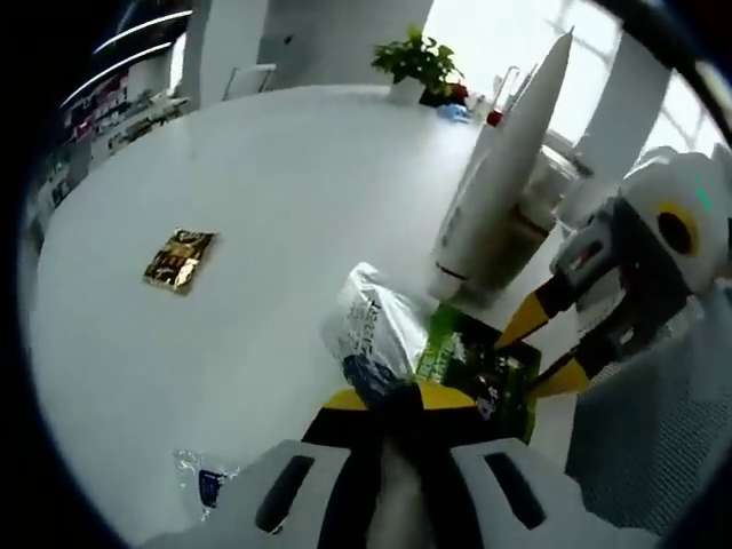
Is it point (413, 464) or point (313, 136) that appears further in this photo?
point (313, 136)

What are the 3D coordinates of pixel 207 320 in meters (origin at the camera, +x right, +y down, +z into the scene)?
(-0.120, 0.026, 0.124)

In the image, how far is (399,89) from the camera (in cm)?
72.8

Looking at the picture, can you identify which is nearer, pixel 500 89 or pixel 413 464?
pixel 413 464

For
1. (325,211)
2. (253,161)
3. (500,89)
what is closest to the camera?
(325,211)

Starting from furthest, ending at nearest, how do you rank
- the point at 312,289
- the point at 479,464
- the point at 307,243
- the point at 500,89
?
the point at 500,89 > the point at 307,243 > the point at 312,289 > the point at 479,464

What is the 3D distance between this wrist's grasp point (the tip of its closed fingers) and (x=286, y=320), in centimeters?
6.9

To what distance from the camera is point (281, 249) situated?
17.5 centimetres

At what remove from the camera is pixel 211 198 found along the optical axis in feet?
0.65

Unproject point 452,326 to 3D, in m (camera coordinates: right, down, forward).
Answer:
(0.040, 0.029, 0.150)

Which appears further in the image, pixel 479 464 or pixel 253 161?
pixel 253 161

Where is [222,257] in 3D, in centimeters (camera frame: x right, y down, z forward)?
(-13.2, -1.9, 15.7)

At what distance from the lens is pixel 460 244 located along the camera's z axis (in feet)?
0.44

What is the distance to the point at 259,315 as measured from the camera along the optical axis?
0.451 ft

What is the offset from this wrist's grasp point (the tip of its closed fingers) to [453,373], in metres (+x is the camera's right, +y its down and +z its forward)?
(0.040, 0.004, 0.008)

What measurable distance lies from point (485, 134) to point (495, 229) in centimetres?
6.7

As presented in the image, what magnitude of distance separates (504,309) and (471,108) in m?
1.62

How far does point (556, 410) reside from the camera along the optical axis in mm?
131

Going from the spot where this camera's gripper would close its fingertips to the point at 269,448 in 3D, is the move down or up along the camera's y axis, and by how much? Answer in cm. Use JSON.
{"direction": "down", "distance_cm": 3.5}

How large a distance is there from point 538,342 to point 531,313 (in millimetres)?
56

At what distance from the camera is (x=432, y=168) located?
33.4 cm

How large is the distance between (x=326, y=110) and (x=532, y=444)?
72.4cm

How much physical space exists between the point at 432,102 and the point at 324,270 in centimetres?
109.5

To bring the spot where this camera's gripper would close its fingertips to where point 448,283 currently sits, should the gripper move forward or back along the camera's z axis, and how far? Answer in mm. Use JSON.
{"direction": "forward", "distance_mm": 31}

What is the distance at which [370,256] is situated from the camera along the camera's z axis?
188mm

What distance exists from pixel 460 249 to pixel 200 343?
17.1cm

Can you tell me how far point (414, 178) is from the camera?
296mm
